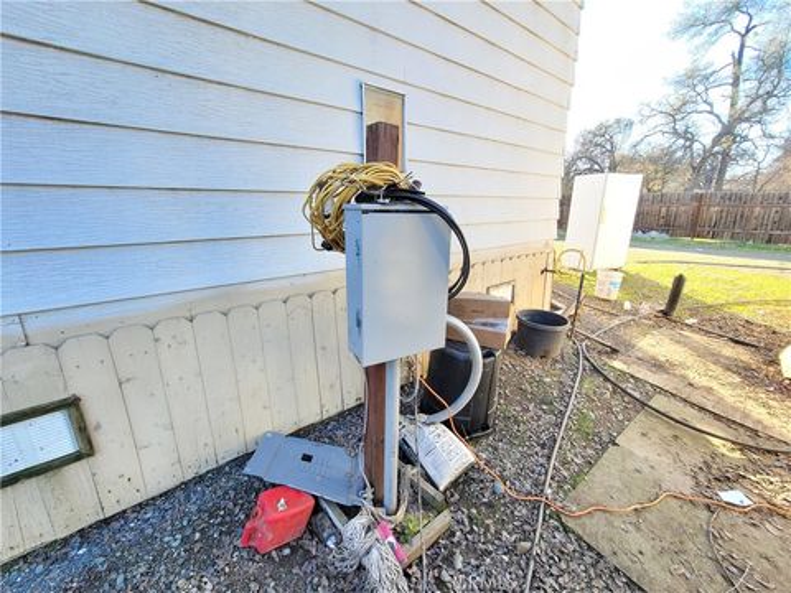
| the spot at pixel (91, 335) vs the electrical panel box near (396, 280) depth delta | 26 centimeters |
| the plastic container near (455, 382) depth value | 221 centimeters |
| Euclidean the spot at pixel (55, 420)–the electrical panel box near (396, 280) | 143 centimeters |
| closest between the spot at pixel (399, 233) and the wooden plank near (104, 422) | The spot at pixel (399, 233) |
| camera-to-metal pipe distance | 152 centimeters |
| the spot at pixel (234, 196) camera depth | 179 centimeters |
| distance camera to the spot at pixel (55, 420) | 153 centimeters |
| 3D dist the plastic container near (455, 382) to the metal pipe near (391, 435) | 78 centimeters |
